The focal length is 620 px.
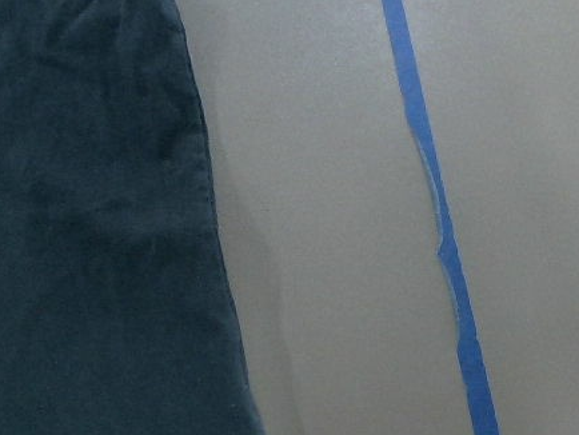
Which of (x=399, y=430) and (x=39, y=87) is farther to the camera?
(x=39, y=87)

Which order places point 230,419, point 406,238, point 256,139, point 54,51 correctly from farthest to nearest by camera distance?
point 54,51, point 256,139, point 406,238, point 230,419

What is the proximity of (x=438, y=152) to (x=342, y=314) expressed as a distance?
86mm

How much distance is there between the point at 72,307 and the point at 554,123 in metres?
0.235

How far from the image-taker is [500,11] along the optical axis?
0.984 ft

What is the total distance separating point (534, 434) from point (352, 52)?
188mm

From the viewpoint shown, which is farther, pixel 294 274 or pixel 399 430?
pixel 294 274

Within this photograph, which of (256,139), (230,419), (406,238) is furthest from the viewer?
(256,139)

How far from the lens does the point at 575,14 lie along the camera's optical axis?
296 millimetres

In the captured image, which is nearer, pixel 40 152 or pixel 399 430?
pixel 399 430

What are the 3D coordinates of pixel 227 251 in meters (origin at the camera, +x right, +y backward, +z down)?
(-0.029, -0.285, 0.016)

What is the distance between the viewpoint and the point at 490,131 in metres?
0.285

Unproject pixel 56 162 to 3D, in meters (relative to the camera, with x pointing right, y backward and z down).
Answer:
(-0.115, -0.302, -0.027)

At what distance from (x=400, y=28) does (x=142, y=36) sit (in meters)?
0.128

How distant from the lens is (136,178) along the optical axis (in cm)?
29.5

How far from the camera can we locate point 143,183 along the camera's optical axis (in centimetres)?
29.3

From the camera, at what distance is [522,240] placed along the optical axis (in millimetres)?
271

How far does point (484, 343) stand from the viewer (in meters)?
0.262

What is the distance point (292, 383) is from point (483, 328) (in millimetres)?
84

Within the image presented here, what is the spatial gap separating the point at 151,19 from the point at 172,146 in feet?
0.215

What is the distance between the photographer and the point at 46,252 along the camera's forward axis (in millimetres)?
290

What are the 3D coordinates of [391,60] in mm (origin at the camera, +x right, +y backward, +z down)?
(49, -299, -76)

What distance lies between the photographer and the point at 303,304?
0.274 m
